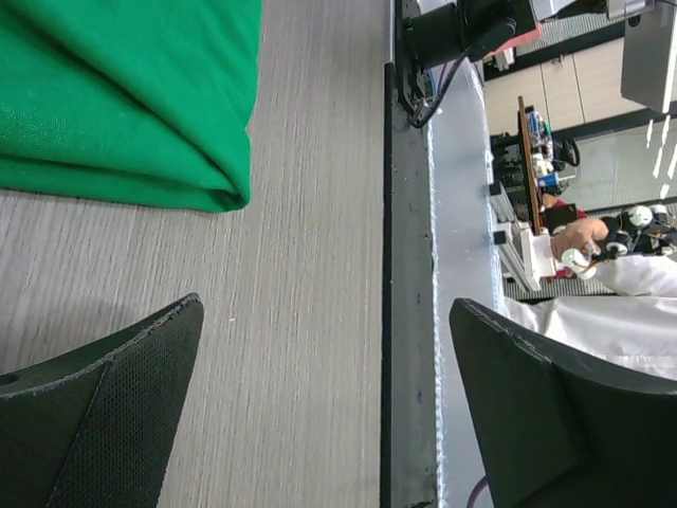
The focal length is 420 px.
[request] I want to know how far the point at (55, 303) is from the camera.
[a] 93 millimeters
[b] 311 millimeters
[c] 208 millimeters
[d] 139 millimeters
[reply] d
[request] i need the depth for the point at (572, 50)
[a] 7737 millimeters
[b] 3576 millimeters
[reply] b
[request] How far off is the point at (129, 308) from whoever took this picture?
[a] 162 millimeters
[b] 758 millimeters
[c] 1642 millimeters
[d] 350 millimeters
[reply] a
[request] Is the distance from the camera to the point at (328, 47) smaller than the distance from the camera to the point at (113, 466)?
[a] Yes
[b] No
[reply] b
